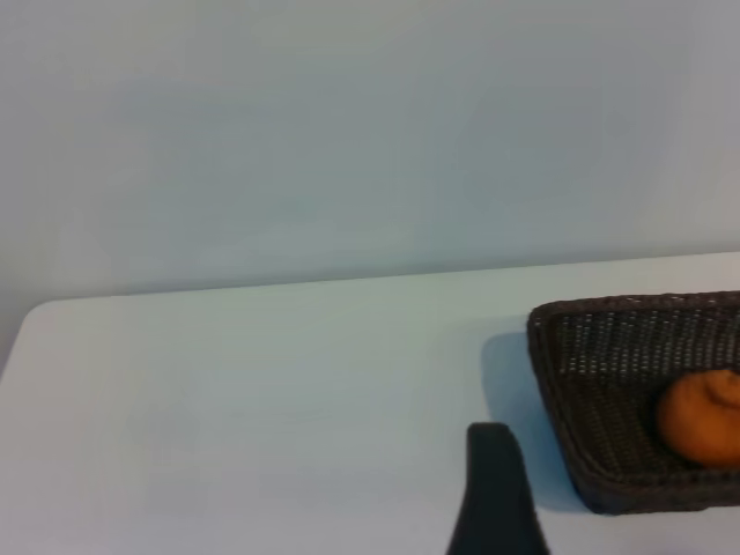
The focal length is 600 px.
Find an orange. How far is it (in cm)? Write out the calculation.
Location: (701, 419)
Opposite edges: (698, 372), (698, 463)
Span in pixels = 463 - 372 = 91 px
Real span ≈ 8.7 cm
Distance from the camera = focal length × real span / span in pixels = 600 × 8.7 / 91 = 57.4 cm
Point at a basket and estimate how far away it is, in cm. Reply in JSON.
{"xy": [624, 309], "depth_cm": 62.6}
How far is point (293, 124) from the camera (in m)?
0.672
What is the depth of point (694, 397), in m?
0.567
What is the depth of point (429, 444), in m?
0.574
